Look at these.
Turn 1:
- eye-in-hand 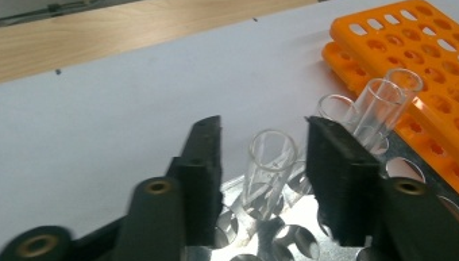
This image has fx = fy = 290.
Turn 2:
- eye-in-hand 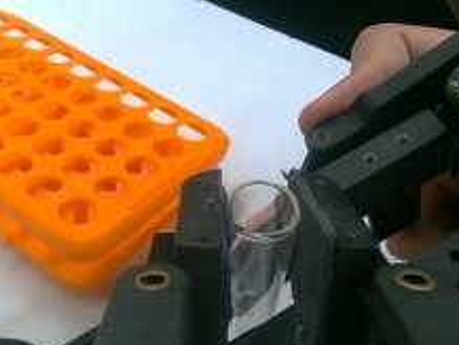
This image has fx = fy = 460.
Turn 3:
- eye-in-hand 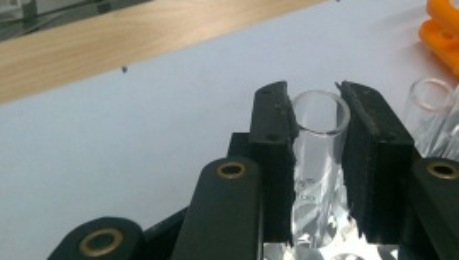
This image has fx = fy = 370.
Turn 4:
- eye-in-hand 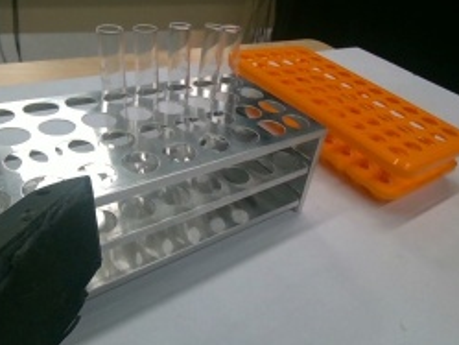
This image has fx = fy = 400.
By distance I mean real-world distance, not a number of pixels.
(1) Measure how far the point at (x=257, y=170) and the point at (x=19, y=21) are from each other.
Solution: Around 1494mm, point to point.
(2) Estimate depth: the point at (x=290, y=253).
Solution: Looks like 273mm.
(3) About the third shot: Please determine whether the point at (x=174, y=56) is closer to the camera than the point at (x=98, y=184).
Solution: no
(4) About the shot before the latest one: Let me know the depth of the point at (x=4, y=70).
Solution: About 331mm from the camera.
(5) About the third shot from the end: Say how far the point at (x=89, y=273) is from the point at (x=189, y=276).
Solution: Best guess: 152mm.
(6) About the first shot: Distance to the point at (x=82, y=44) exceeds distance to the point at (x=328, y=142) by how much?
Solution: Looks like 210mm.
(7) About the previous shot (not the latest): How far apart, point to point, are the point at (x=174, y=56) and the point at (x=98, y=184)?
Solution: Approximately 116mm.
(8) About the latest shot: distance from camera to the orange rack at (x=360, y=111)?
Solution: I'd say 370mm.
